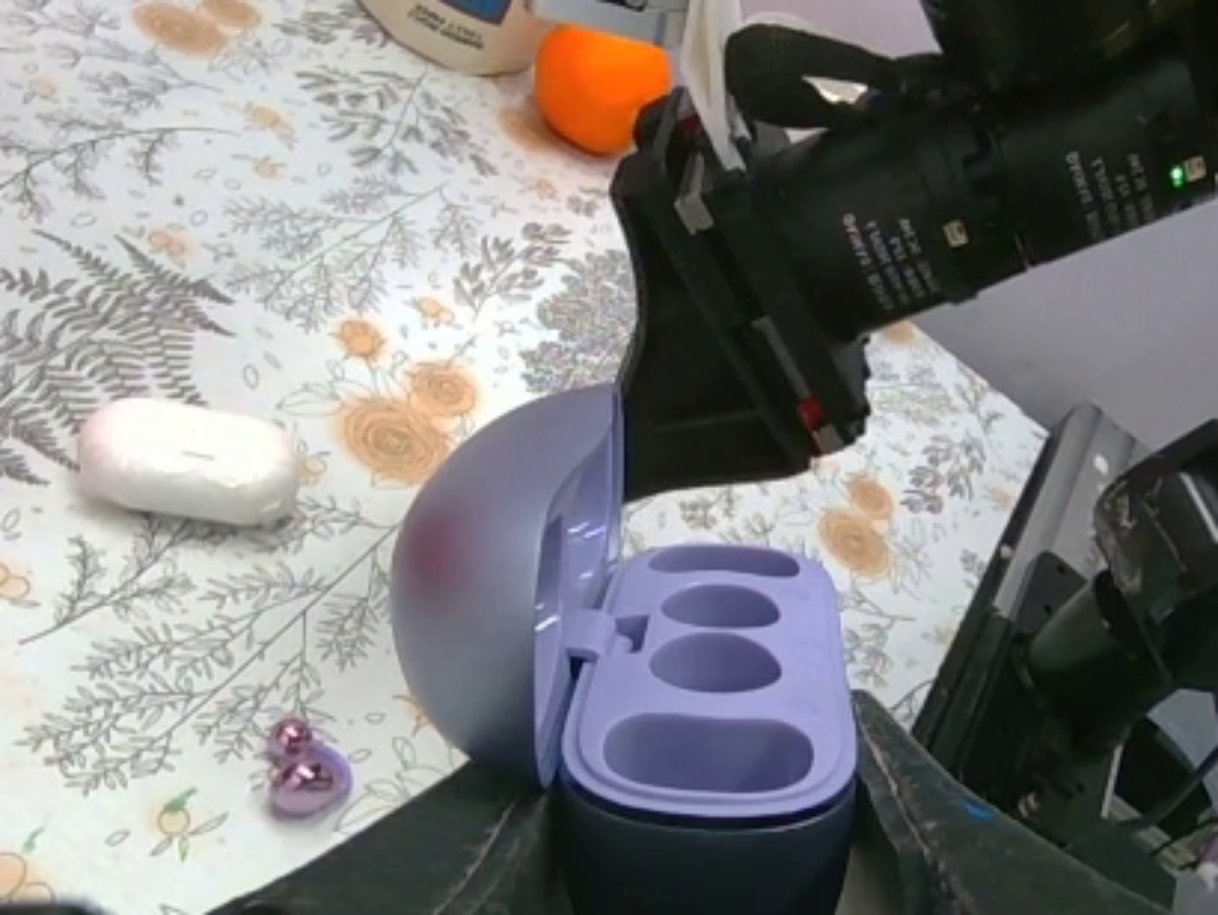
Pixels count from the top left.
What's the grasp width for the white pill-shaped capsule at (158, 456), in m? About 0.037 meters, judging by the image.
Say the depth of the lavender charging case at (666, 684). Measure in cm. About 11.6 centimeters from the camera.
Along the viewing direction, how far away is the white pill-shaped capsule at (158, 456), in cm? Roughly 36.4 centimeters from the viewpoint.
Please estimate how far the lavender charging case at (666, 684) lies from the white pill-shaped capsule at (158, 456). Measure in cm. ~30.6 centimeters
